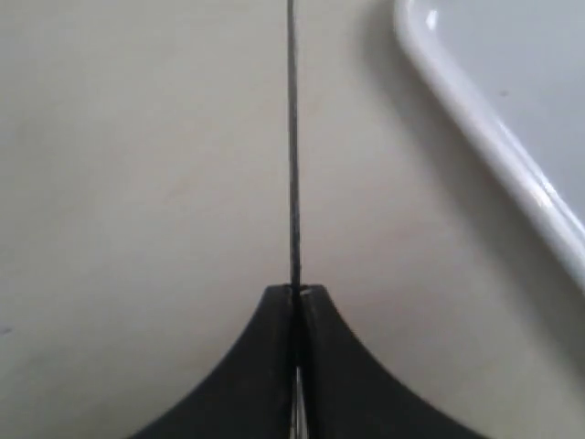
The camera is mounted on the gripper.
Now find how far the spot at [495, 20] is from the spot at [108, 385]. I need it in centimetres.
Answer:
around 21.2 centimetres
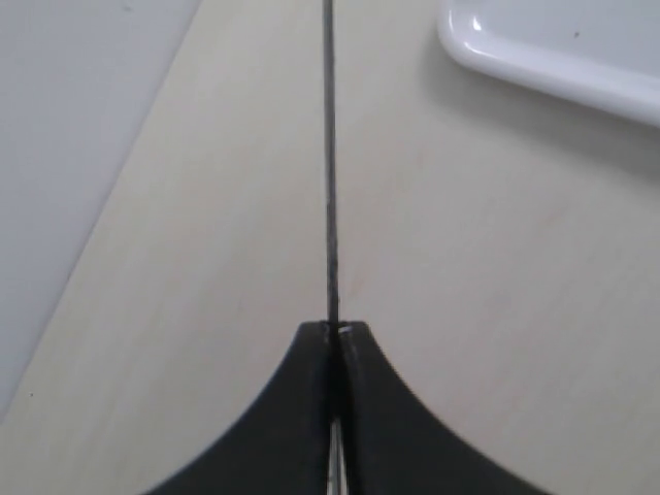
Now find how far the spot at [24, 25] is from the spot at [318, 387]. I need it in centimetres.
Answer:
around 30.6 centimetres
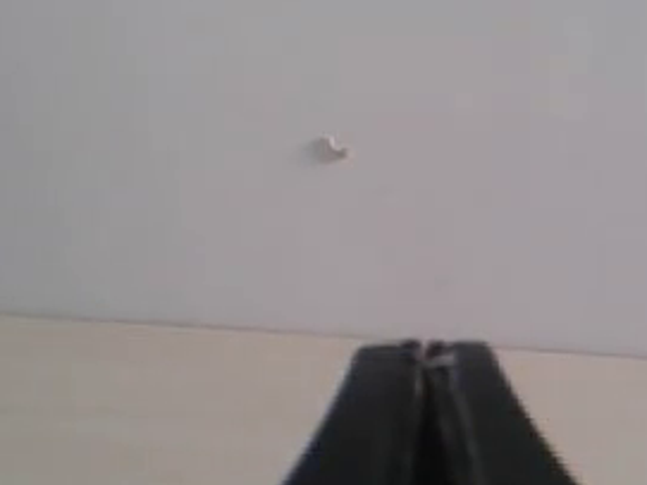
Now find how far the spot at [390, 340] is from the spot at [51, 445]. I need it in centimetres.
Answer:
around 24.2 centimetres
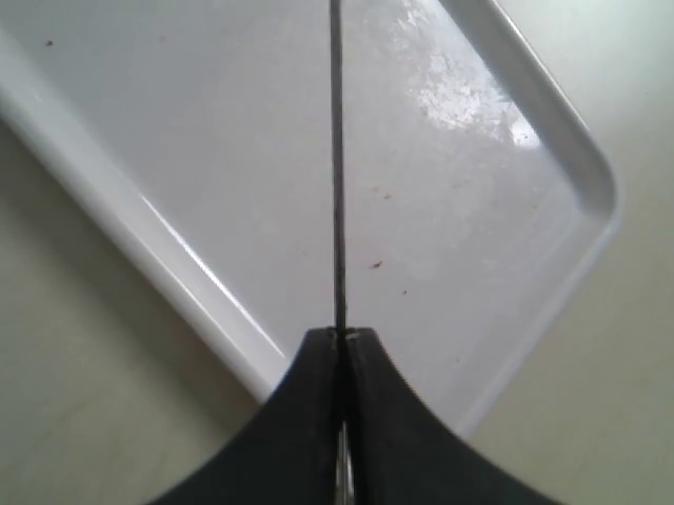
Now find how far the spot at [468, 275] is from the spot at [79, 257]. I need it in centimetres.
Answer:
around 14.8 centimetres
